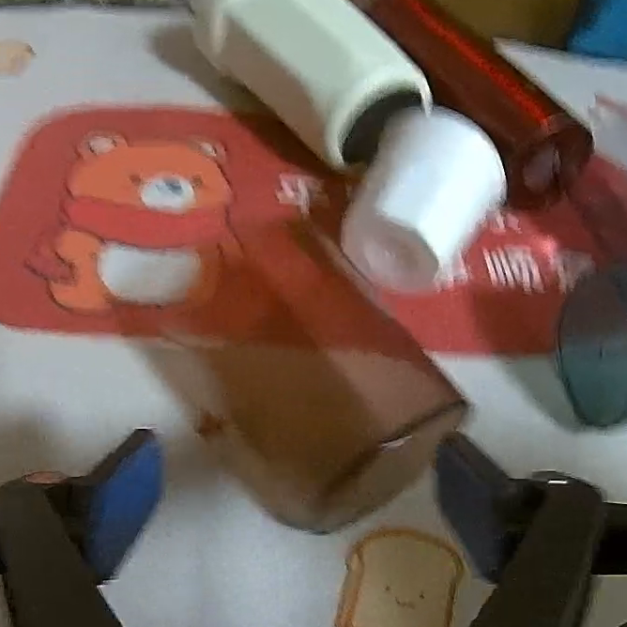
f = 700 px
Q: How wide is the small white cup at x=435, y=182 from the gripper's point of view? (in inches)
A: 2.2 inches
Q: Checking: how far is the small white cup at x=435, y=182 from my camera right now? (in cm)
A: 29.7 centimeters
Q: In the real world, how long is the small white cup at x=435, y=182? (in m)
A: 0.086 meters
